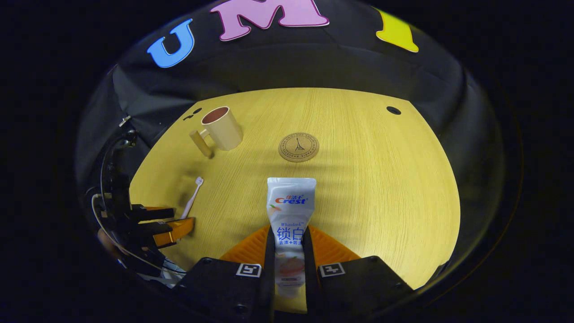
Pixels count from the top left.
Question: To pick up the coaster, how wide is it across (cm)?
Answer: 9.6 cm

Question: How much distance separates the camera from the toothpaste tube (cm)?
Answer: 12.1 cm

Question: In terms of depth, which comes first from the camera: the cup or the coaster?
Answer: the cup

Question: How far back from the lens is the toothbrush (cm)?
Answer: 30.8 cm

